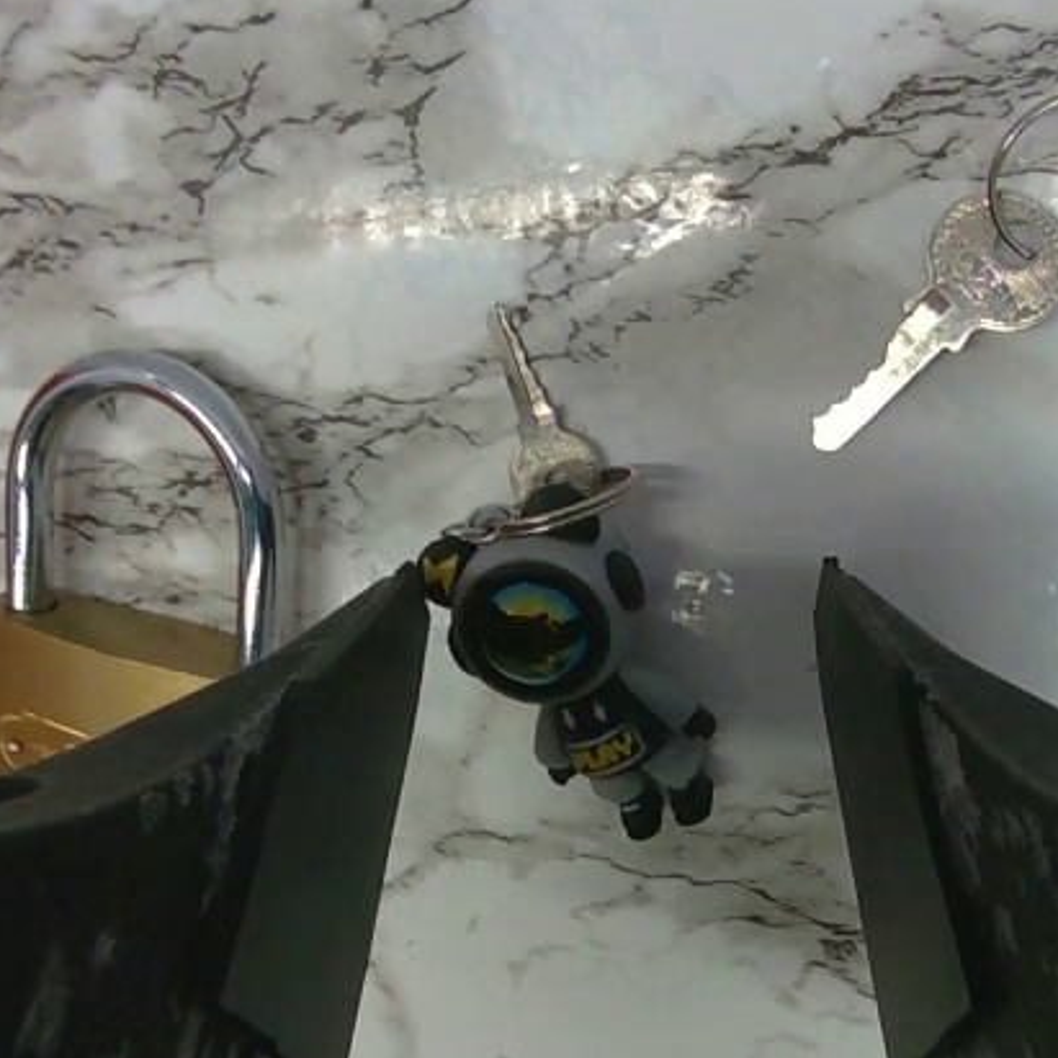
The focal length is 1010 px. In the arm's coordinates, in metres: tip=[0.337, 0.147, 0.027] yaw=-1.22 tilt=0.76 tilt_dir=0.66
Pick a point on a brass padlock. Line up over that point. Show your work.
Brass padlock: at (70, 665)
Spot straight below the gripper: (616, 605)
Offset right in the image ≈ -0.098 m
Offset up in the image ≈ -0.017 m
Image right, in the arm's axes = (cos(yaw), sin(yaw)) = (cos(-1.22), sin(-1.22)) = (0.344, -0.939)
Image up, in the arm's axes = (-sin(yaw), cos(yaw)) = (0.939, 0.344)
Move = offset right × image right + offset up × image up = -0.098 × (0.344, -0.939) + (-0.017) × (0.939, 0.344) = (-0.050, 0.086) m
New position = tip + move = (0.337, 0.147) + (-0.050, 0.086) = (0.287, 0.233) m
Length of the move = √((-0.050)² + 0.086²) = 0.099 m
Lined up before moving (within 0.02 m)? 0.099 ≥ 0.02, so no
